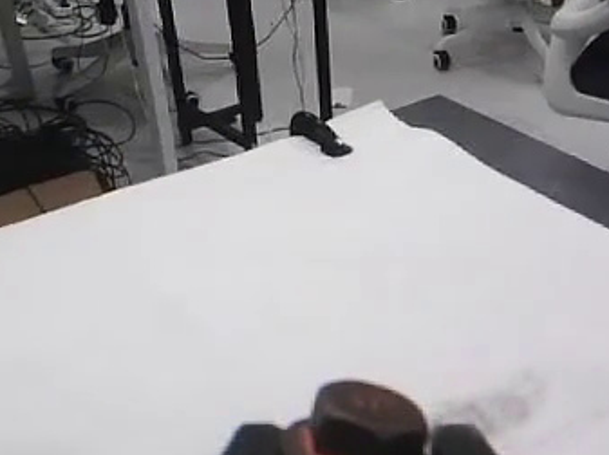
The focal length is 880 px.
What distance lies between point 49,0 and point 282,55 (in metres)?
0.867

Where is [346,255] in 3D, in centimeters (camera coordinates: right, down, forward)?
(2.9, 2.0, 61.4)

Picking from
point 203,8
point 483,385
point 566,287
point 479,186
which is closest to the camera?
point 483,385

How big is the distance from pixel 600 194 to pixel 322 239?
0.716ft

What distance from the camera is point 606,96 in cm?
168.7

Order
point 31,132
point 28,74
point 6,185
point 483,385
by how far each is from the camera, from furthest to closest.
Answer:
point 28,74 > point 31,132 > point 6,185 > point 483,385

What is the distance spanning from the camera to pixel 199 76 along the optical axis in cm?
289.8

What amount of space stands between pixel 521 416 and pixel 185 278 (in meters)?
0.250

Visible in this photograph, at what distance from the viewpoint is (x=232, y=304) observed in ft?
1.881

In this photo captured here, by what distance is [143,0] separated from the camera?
5.963 ft

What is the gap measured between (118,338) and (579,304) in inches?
11.31

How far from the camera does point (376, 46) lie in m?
3.102

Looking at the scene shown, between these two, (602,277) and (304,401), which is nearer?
(304,401)

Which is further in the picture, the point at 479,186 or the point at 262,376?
the point at 479,186

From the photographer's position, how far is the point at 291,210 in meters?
0.675

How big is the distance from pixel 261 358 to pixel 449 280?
5.49 inches

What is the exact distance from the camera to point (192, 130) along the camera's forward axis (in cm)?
256.6

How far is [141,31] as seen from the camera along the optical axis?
6.070ft

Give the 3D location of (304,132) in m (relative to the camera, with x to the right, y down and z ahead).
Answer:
(0.000, -0.084, 0.786)

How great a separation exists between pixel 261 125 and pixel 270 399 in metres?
2.105

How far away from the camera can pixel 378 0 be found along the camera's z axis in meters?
3.542

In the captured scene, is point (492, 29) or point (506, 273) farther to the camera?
point (492, 29)

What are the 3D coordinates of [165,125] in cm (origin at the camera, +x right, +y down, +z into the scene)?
(-30.4, -22.4, 197.5)
